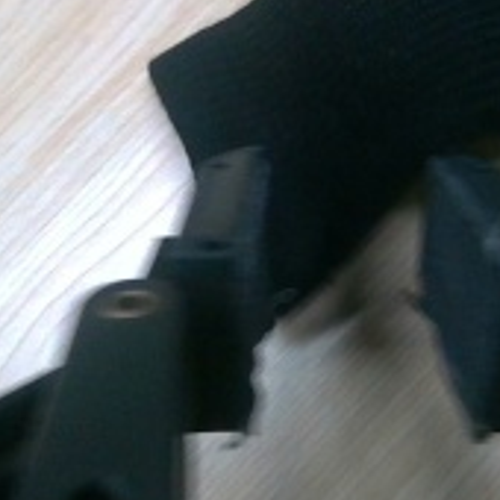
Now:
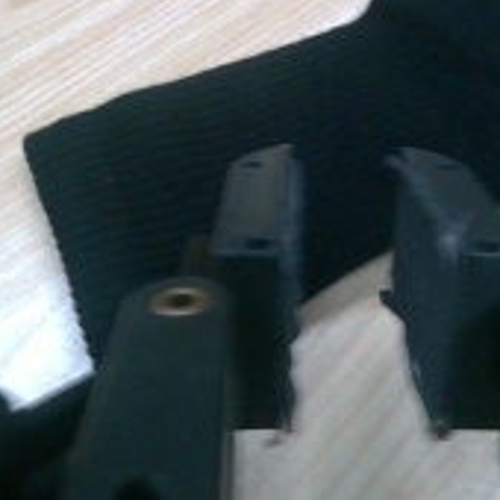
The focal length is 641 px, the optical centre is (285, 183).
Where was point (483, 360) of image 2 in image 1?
on the gripper
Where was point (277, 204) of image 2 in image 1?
on the gripper
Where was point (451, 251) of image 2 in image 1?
on the gripper
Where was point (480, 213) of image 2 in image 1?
on the gripper
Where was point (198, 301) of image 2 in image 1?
on the gripper
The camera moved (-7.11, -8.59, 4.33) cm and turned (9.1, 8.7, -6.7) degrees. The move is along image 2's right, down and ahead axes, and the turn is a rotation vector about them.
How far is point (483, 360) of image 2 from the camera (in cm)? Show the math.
In image 1: it moves with the camera, so can't triangulate
Depth by eye ≈ 7.9 cm
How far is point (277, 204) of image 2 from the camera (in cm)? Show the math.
In image 1: it moves with the camera, so can't triangulate
Depth by eye ≈ 8.9 cm
